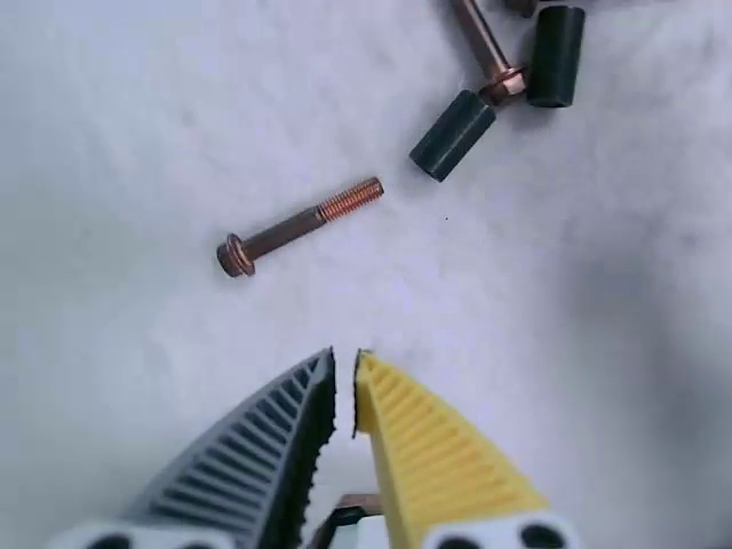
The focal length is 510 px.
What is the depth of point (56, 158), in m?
0.255
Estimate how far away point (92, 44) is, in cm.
24.8
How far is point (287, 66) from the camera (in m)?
0.238
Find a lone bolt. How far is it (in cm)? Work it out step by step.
Position in the image: (300, 227)
Endpoints: (220, 265), (381, 184)
Size in pixels = sqrt((381 - 220)^2 + (265 - 184)^2) = 180 px
Physical size: about 8.5 cm
Distance = focal length * physical size / size in pixels = 510 * 8.5 / 180 = 24.1 cm
